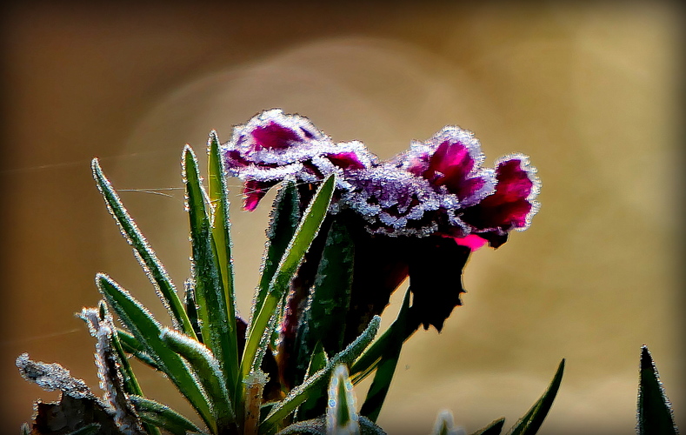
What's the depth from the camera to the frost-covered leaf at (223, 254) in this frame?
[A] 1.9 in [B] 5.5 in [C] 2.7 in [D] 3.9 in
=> D
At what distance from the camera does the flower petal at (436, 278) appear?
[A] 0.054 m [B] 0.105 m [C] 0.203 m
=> B
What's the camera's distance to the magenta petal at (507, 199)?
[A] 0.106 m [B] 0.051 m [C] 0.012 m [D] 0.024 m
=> A
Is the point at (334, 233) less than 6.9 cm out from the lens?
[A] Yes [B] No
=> B
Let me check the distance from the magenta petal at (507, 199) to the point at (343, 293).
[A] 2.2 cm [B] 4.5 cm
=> A
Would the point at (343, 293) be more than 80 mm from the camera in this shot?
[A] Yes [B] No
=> A
